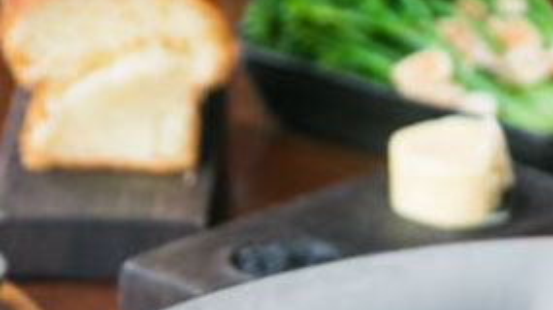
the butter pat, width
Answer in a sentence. Edge to edge, the butter pat spans 4.9 centimeters.
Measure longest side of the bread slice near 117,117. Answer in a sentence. The estimated length of the bread slice near 117,117 is 7.8 centimeters.
